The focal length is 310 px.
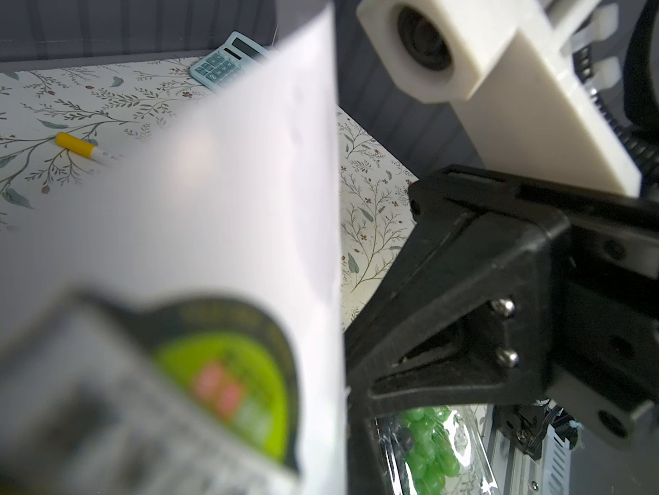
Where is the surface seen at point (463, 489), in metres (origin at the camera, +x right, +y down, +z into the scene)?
(0.140, 0.235, 0.321)

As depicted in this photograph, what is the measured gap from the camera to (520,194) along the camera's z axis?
0.104 meters

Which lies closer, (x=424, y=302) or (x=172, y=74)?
(x=424, y=302)

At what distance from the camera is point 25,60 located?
1.414ft

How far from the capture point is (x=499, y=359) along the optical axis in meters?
0.101

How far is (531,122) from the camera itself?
0.085 m

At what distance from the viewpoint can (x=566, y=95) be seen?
0.238 ft

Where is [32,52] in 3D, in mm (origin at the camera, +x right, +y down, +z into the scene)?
(-401, -248, 430)

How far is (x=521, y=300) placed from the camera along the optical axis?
8.8 centimetres

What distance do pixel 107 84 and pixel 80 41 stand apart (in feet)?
0.302

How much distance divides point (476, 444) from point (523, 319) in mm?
364

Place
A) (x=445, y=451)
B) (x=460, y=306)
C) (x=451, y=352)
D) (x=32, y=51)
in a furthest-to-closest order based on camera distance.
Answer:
(x=32, y=51) > (x=445, y=451) > (x=451, y=352) > (x=460, y=306)

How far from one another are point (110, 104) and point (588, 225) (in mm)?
528

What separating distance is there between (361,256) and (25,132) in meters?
0.422

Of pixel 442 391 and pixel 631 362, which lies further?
pixel 442 391

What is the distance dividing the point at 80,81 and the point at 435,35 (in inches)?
20.67

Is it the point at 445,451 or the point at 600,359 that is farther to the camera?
the point at 445,451

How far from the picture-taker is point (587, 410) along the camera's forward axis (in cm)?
9.3

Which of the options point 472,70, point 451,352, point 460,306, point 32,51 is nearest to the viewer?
point 472,70

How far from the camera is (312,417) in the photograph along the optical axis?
8.4cm

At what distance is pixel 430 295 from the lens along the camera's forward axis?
9.1cm

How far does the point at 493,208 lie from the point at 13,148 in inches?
18.07

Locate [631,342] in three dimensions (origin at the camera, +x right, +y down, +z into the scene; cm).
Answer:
(7.9, 2.3, 7.9)
